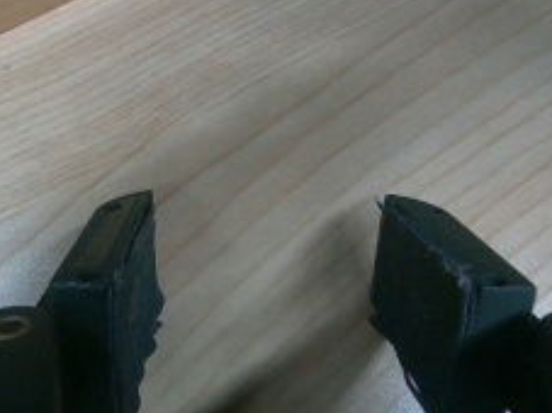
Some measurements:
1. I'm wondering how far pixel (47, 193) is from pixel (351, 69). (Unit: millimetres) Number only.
78
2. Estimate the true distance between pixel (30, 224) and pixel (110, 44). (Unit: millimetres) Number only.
50
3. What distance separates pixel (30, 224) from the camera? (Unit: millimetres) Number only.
109
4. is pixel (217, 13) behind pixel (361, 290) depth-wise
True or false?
True.
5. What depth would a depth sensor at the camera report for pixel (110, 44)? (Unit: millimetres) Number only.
129
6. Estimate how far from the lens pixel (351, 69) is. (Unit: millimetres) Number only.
134
